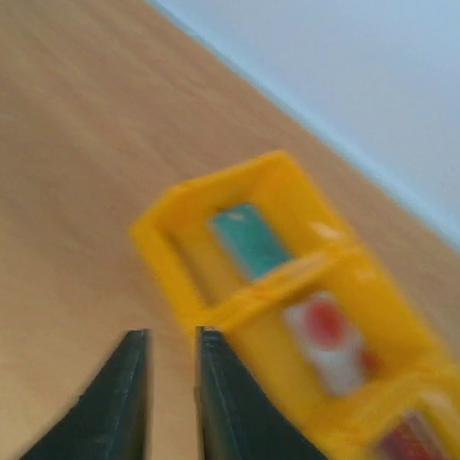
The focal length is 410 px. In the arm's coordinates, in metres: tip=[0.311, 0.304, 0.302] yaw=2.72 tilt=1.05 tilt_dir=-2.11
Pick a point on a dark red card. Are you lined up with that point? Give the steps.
Dark red card: pixel (404, 444)
Going straight down, the gripper lands at: (102, 441)
Offset right in the picture ≈ 0.259 m
Offset up in the picture ≈ -0.001 m
Picture right, in the arm's axes = (cos(yaw), sin(yaw)) = (cos(2.72), sin(2.72)) = (-0.912, 0.409)
Picture up, in the arm's axes = (-sin(yaw), cos(yaw)) = (-0.409, -0.912)
Move = offset right * picture right + offset up * picture up = 0.259 * (-0.912, 0.409) + (-0.001) * (-0.409, -0.912) = (-0.236, 0.107) m
Target = tip + move = (0.311, 0.304) + (-0.236, 0.107) = (0.075, 0.411) m
Distance to move = sqrt((-0.236)^2 + 0.107^2) = 0.259 m
Lined up (within 0.02 m)? 0.259 >= 0.02, so no
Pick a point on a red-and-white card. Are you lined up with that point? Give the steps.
Red-and-white card: pixel (329, 338)
Going straight down, the gripper lands at: (102, 441)
Offset right in the picture ≈ 0.208 m
Offset up in the picture ≈ 0.089 m
Picture right, in the arm's axes = (cos(yaw), sin(yaw)) = (cos(2.72), sin(2.72)) = (-0.912, 0.409)
Picture up, in the arm's axes = (-sin(yaw), cos(yaw)) = (-0.409, -0.912)
Move = offset right * picture right + offset up * picture up = 0.208 * (-0.912, 0.409) + 0.089 * (-0.409, -0.912) = (-0.226, 0.004) m
Target = tip + move = (0.311, 0.304) + (-0.226, 0.004) = (0.085, 0.308) m
Distance to move = sqrt((-0.226)^2 + 0.004^2) = 0.226 m
Lined up (within 0.02 m)? 0.226 >= 0.02, so no
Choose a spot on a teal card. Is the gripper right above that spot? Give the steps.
Teal card: pixel (251, 239)
Going straight down, the gripper lands at: (102, 441)
Offset right in the picture ≈ 0.140 m
Offset up in the picture ≈ 0.190 m
Picture right, in the arm's axes = (cos(yaw), sin(yaw)) = (cos(2.72), sin(2.72)) = (-0.912, 0.409)
Picture up, in the arm's axes = (-sin(yaw), cos(yaw)) = (-0.409, -0.912)
Move = offset right * picture right + offset up * picture up = 0.140 * (-0.912, 0.409) + 0.190 * (-0.409, -0.912) = (-0.205, -0.116) m
Target = tip + move = (0.311, 0.304) + (-0.205, -0.116) = (0.106, 0.188) m
Distance to move = sqrt((-0.205)^2 + (-0.116)^2) = 0.236 m
Lined up (within 0.02 m)? 0.236 >= 0.02, so no
